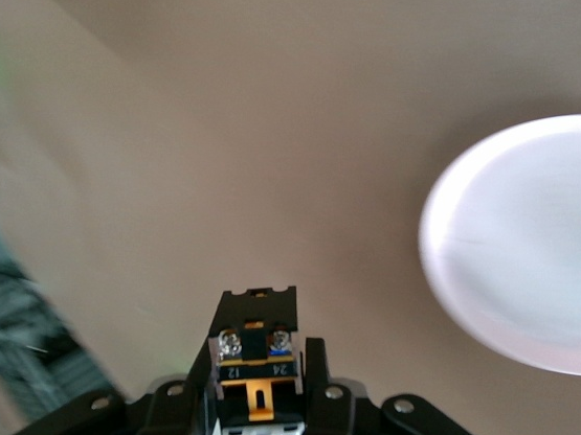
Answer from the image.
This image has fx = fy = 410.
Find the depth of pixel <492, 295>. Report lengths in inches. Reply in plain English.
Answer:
Pixel <492, 295> sits 12.5 in from the camera.
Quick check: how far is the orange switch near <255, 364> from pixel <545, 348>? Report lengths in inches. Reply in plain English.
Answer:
A straight line from the orange switch near <255, 364> to pixel <545, 348> would be 10.6 in long.
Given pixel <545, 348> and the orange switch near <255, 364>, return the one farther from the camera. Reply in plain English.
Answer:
Of the pair pixel <545, 348> and the orange switch near <255, 364>, the one farther out is pixel <545, 348>.
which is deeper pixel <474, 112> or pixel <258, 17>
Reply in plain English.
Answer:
In this photo, of pixel <474, 112> and pixel <258, 17>, the more distant one is pixel <258, 17>.
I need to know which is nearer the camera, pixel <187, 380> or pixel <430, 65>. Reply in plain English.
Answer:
Measured from the camera, the closer of pixel <187, 380> and pixel <430, 65> is pixel <187, 380>.
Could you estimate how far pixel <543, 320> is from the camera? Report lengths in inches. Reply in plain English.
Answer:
By my estimate, pixel <543, 320> is 11.8 in from the camera.
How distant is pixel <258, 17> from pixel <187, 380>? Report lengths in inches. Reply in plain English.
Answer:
The direct distance between pixel <187, 380> and pixel <258, 17> works out to 13.2 in.
